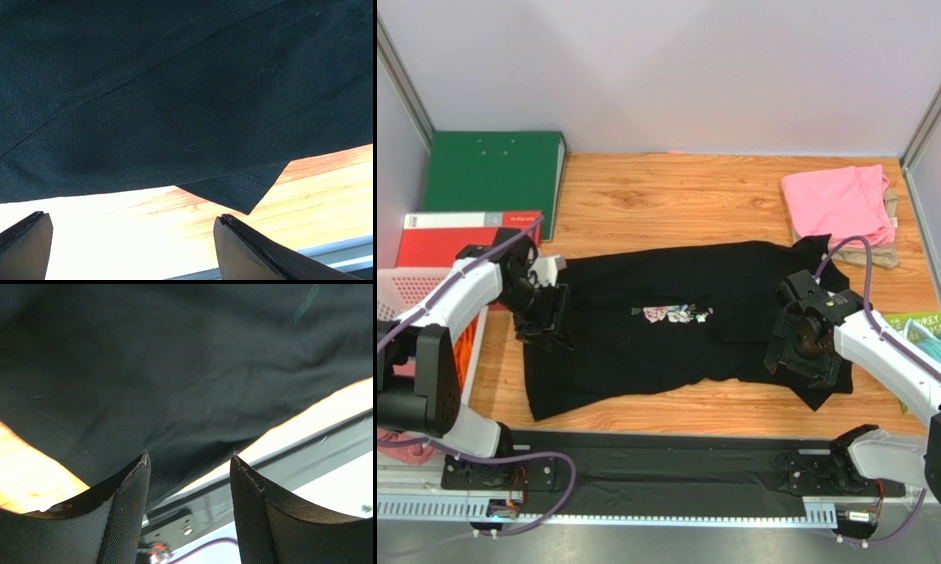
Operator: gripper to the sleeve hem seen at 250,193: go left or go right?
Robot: Right, no doubt.
